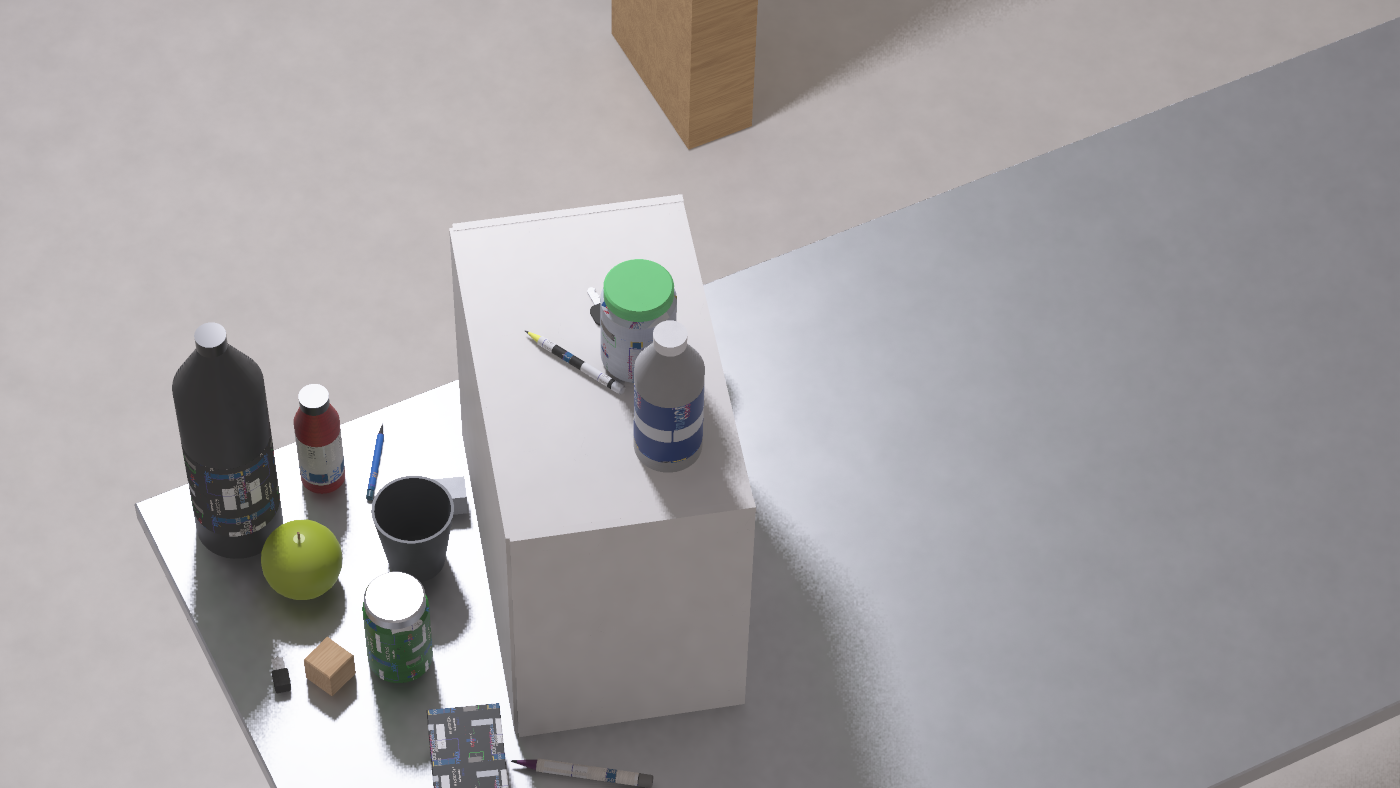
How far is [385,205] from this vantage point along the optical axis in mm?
4835

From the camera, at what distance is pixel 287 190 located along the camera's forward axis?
15.906ft

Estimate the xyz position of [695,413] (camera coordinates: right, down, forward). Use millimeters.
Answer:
(-4, 17, 3012)

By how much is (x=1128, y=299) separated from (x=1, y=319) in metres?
1.786

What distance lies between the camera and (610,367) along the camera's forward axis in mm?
3117

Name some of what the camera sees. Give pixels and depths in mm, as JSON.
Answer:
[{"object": "jar", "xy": [397, 627], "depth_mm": 3239}, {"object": "bottle", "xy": [319, 441], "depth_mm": 3383}]

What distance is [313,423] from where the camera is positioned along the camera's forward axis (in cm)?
336.9

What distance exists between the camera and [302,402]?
3.355 meters

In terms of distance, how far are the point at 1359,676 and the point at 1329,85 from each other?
30.95 inches

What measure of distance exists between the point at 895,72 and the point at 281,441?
1097mm

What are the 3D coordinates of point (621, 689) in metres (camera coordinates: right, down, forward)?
(-0.075, 0.284, 3.251)

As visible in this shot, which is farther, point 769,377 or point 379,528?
point 769,377

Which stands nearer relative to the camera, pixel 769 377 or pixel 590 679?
pixel 590 679

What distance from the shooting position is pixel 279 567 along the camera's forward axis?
332.6 cm

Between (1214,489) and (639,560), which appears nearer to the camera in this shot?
(639,560)

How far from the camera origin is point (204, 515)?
3.359 meters

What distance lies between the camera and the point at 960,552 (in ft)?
11.243

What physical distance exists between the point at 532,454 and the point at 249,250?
1791 millimetres
